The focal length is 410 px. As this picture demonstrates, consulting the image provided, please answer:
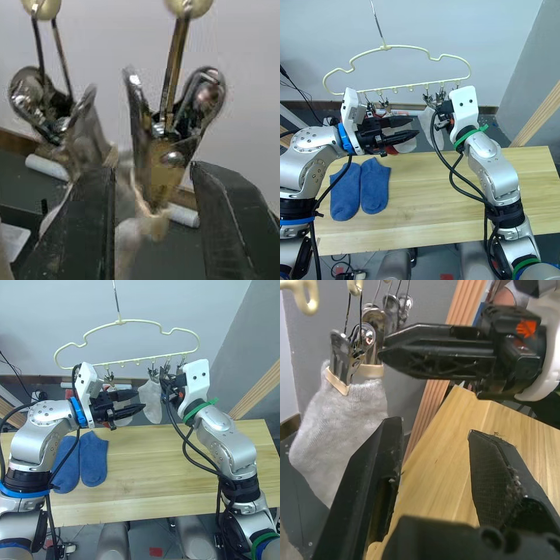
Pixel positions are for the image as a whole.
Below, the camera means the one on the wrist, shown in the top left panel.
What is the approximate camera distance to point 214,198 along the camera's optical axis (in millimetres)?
87

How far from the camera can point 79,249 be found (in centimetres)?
6.8

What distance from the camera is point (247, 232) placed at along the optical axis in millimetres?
72

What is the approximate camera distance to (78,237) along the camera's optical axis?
70 millimetres

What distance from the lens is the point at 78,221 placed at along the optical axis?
74 millimetres

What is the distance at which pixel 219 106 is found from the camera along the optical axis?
0.500ft

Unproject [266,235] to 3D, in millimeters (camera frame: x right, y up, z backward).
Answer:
(22, -17, -72)

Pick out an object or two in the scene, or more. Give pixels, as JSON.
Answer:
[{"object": "metal clip", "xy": [165, 135]}]

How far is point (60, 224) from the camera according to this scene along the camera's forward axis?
0.247ft

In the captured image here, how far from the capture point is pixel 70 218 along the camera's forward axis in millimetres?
76
